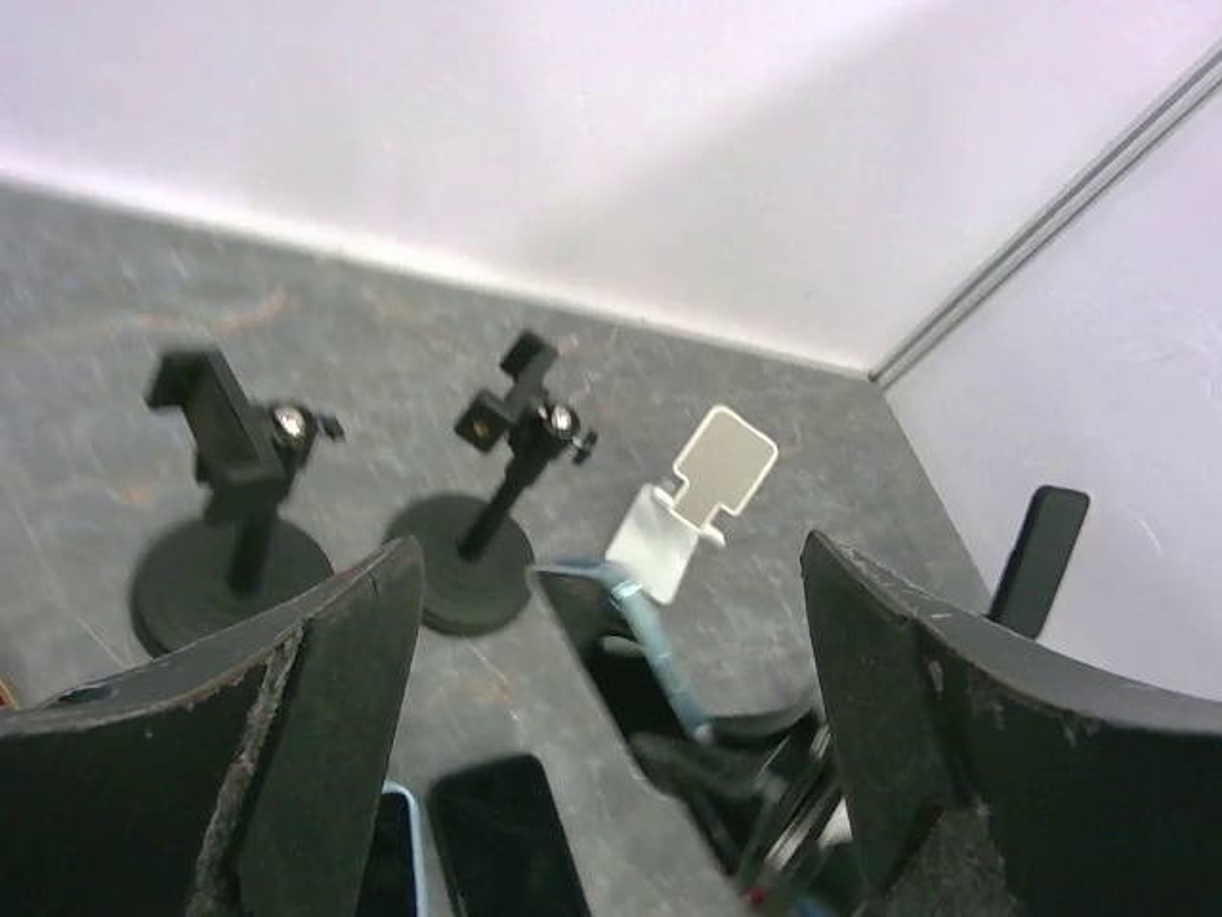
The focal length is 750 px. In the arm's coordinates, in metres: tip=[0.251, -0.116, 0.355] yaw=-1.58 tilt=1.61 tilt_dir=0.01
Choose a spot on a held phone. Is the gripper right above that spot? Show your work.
Held phone: pixel (640, 640)
Spot straight below the gripper: (298, 905)
Gap right in the image ≈ 0.088 m
Gap up in the image ≈ 0.074 m
Image right, in the arm's axes = (cos(yaw), sin(yaw)) = (cos(-1.58), sin(-1.58)) = (-0.009, -1.000)
Image up, in the arm's axes = (-sin(yaw), cos(yaw)) = (1.000, -0.009)
Move = gap right × image right + gap up × image up = 0.088 × (-0.009, -1.000) + 0.074 × (1.000, -0.009) = (0.073, -0.089) m
New position = tip + move = (0.251, -0.116) + (0.073, -0.089) = (0.324, -0.205) m
Distance to move = √(0.073² + (-0.089)²) = 0.115 m
Lined up (within 0.02 m)? 0.115 ≥ 0.02, so no
